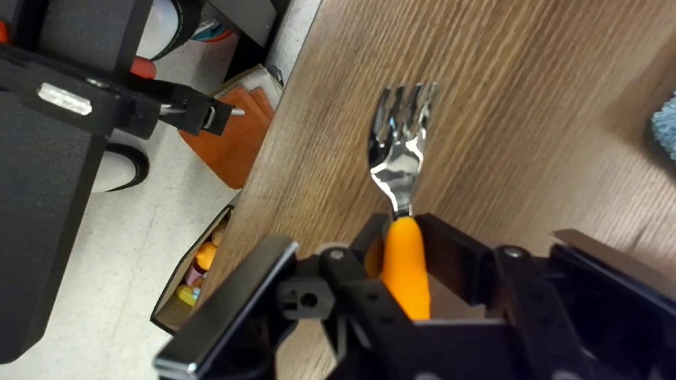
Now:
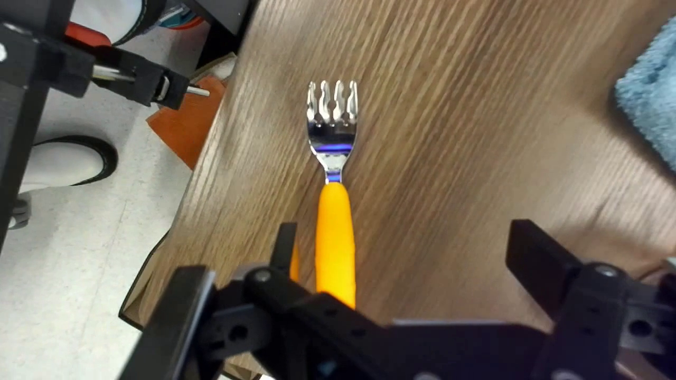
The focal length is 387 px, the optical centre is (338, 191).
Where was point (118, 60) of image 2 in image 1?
[170, 93]
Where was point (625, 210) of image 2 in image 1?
[662, 240]
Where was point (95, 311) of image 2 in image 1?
[126, 313]
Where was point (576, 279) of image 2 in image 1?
on the gripper
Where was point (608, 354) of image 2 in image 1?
on the gripper
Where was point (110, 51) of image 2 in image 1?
[163, 84]
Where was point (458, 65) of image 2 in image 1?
[493, 100]
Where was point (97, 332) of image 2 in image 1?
[127, 332]
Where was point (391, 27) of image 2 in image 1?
[429, 64]
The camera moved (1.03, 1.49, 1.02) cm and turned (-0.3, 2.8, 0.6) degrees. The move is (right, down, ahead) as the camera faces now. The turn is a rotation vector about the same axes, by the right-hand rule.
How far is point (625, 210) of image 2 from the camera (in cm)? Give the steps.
Same point in image 1: (662, 240)
Lens distortion: small
With the camera's turn undone = (662, 240) rotated by (0.3, -2.8, -0.6) degrees = (631, 233)
Parallax in y = 233 - 210 = 23 px
Pixels from centre = 233 - 191 = 42 px
Depth = (focal length * move down - pixels from centre * move ahead) / parallax = (387 * 1.49 - 42 * 1.02) / 23 = (576.63 - 42.84) / 23 = 533.79 / 23 = 23.2 cm
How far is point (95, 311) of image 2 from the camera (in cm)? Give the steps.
Same point in image 1: (126, 313)
Lens distortion: small
With the camera's turn undone = (126, 313) rotated by (0.3, -2.8, -0.6) degrees = (102, 317)
Parallax in x = 102 - 95 = 7 px, too small to triangulate
Depth by eye ≈ 94.7 cm
